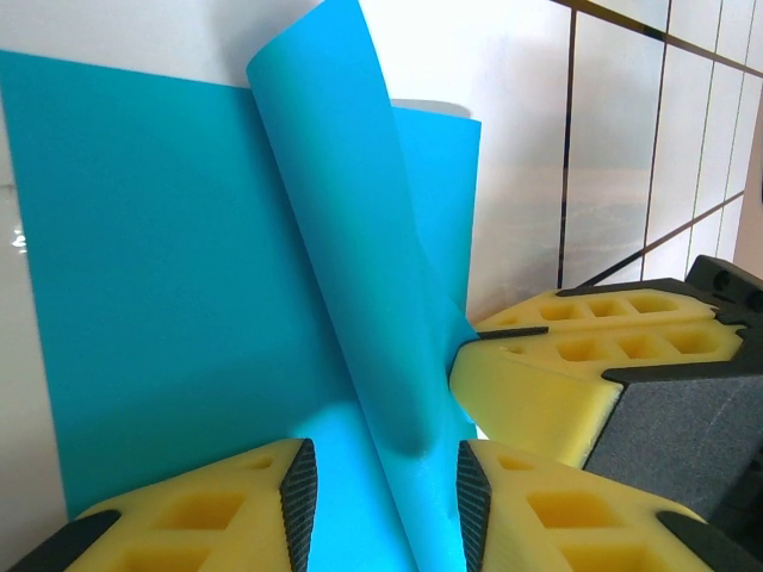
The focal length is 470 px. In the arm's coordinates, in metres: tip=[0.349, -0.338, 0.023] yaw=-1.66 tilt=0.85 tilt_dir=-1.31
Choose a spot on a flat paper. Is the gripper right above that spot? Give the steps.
Flat paper: at (156, 262)
Where the gripper would land: (340, 436)
Gap right in the picture ≈ -0.035 m
Gap up in the picture ≈ 0.042 m
Picture right, in the arm's axes = (cos(yaw), sin(yaw)) = (cos(-1.66), sin(-1.66)) = (-0.089, -0.996)
Picture up, in the arm's axes = (-sin(yaw), cos(yaw)) = (0.996, -0.089)
Move = gap right * picture right + gap up * picture up = -0.035 * (-0.089, -0.996) + 0.042 * (0.996, -0.089) = (0.045, 0.031) m
Goal = tip + move = (0.349, -0.338) + (0.045, 0.031) = (0.394, -0.307) m
Length of the move = sqrt(0.045^2 + 0.031^2) = 0.055 m
Lined up (within 0.02 m)? 0.055 >= 0.02, so no
